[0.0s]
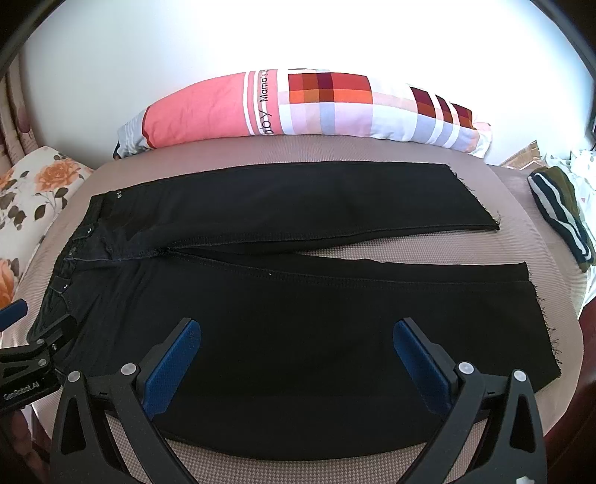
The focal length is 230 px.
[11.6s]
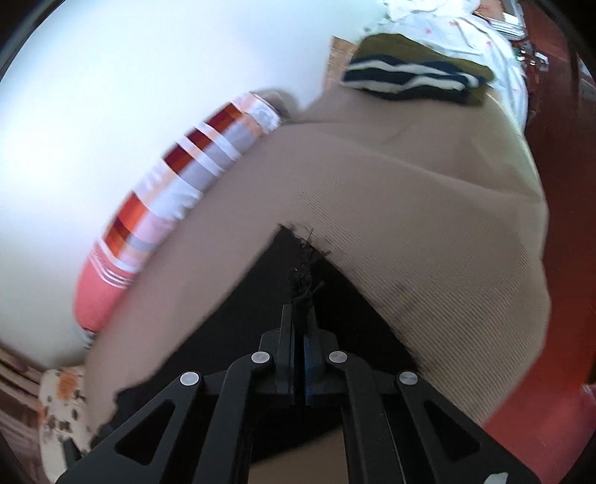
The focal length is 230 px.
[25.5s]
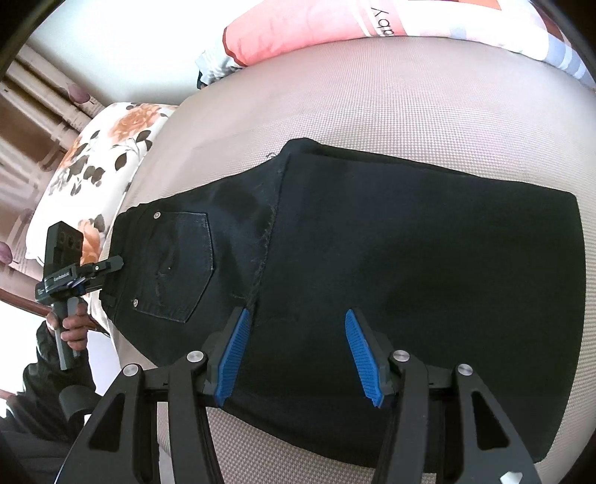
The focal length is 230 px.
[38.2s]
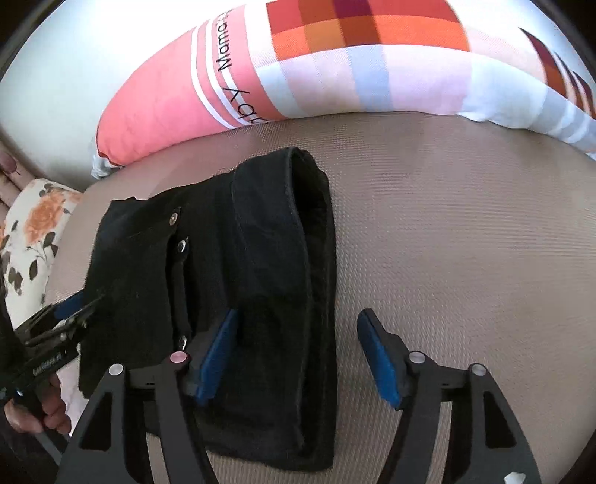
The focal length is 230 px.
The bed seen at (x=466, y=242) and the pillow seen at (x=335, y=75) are 16.9cm apart.
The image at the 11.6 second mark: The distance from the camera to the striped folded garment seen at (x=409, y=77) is 35.4cm.
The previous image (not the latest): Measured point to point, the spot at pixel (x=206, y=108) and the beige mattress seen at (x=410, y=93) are 39.0cm apart.
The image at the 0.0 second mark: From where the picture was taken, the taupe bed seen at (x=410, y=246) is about 26.0cm away.
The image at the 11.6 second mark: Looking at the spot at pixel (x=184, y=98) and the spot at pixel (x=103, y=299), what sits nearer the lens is the spot at pixel (x=184, y=98).
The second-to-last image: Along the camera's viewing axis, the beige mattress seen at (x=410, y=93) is 18.3cm out.
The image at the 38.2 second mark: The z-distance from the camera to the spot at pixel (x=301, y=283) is 10.2cm.
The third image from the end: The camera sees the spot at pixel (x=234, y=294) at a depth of 30.5cm.
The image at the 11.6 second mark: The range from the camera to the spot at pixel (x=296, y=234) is 30.2cm.
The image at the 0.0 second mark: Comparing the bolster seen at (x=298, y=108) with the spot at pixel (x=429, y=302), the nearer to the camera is the spot at pixel (x=429, y=302).
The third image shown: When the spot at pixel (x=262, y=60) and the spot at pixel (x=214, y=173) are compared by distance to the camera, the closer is the spot at pixel (x=214, y=173).
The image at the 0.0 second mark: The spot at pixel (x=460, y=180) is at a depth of 36.1cm.
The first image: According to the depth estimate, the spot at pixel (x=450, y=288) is 21.4cm from the camera.
